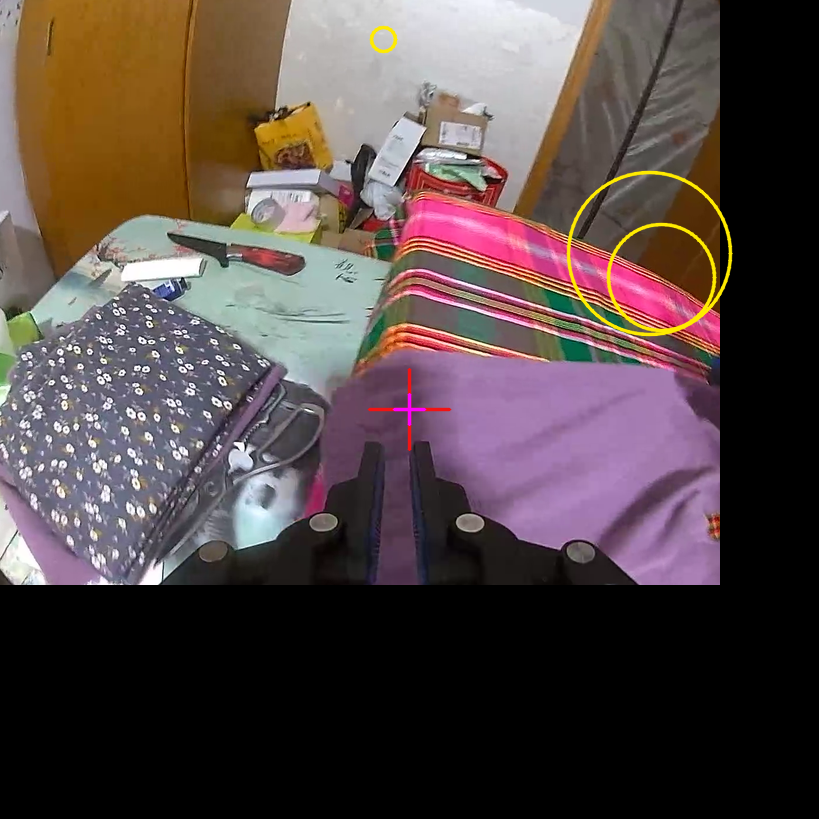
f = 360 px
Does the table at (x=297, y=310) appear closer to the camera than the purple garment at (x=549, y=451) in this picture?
no

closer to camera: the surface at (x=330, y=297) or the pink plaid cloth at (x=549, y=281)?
Looks like the pink plaid cloth at (x=549, y=281).

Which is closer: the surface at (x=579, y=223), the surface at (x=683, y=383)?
The surface at (x=683, y=383) is closer.

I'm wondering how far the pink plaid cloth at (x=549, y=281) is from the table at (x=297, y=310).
Around 30.3 centimetres, point to point.

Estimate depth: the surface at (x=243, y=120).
100.3 centimetres or so.

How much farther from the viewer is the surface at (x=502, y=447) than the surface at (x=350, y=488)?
Close to 10.1 centimetres.

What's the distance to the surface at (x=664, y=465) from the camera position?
The surface at (x=664, y=465) sits about 17.4 centimetres away.

